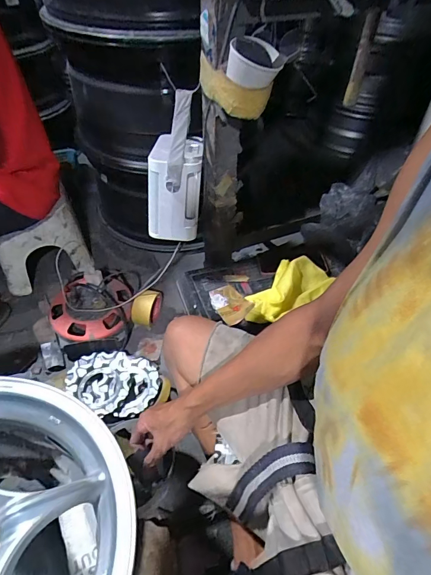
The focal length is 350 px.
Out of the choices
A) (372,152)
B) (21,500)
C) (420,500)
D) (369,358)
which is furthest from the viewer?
(372,152)

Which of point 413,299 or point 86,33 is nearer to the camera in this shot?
point 413,299

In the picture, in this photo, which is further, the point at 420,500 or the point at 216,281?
the point at 216,281

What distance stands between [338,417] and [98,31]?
0.807 m

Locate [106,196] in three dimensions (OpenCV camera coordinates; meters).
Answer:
(-0.331, -0.277, 1.068)

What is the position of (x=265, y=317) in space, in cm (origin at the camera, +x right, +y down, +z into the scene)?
(10.4, 6.2, 73.9)

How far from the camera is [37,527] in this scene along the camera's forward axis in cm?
40.0

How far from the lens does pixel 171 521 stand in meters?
0.661

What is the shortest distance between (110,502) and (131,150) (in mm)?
757

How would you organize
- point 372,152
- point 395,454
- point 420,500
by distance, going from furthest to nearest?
1. point 372,152
2. point 395,454
3. point 420,500

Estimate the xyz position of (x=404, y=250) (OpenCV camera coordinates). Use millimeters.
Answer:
(145, -29, 274)

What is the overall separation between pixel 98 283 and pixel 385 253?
0.708 m

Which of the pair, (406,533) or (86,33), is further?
(86,33)

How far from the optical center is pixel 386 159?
113.6 cm

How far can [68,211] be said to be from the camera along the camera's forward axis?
957 mm

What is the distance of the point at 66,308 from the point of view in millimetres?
860

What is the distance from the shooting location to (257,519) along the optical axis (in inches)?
19.79

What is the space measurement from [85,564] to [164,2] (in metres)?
0.914

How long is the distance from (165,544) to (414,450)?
560mm

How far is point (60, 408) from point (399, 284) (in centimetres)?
45.6

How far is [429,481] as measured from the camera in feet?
0.717

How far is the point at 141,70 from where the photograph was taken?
2.417 ft

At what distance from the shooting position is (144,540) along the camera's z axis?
24.78 inches
